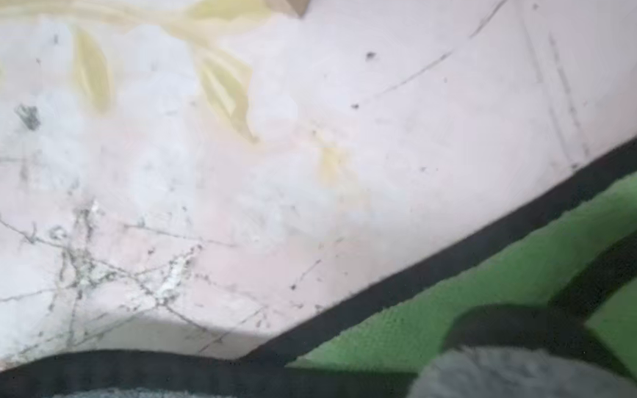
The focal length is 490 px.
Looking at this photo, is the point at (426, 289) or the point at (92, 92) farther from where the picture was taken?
the point at (92, 92)

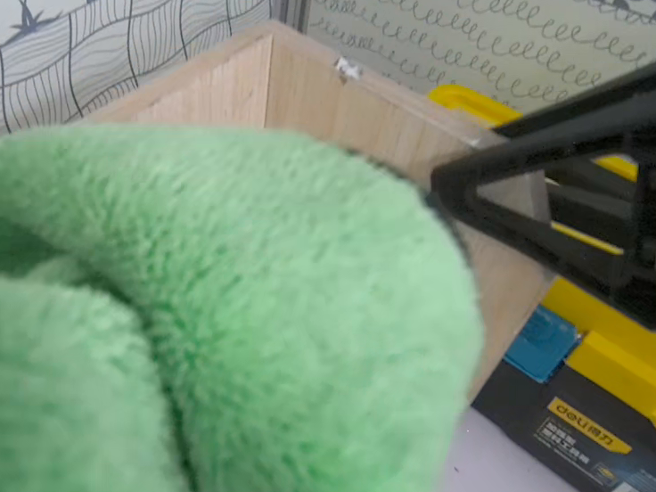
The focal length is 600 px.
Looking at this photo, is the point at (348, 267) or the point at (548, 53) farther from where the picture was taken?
the point at (548, 53)

